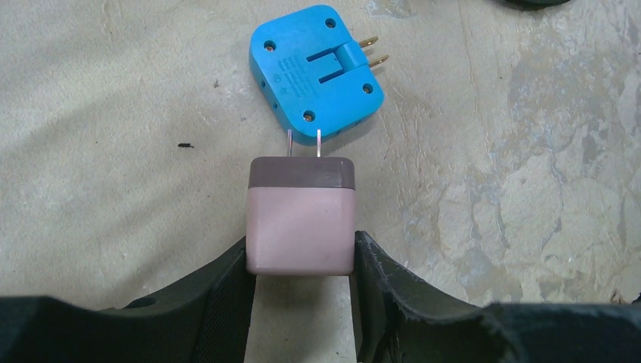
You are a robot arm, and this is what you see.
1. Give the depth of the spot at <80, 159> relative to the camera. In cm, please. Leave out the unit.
14.5
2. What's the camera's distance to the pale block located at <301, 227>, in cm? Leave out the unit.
11.7
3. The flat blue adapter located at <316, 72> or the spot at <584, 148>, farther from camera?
spot at <584, 148>
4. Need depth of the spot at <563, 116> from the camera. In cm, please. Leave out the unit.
22.1
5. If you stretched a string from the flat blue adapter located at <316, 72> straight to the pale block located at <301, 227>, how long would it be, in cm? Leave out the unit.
8.5
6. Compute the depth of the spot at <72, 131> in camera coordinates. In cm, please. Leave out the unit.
14.6
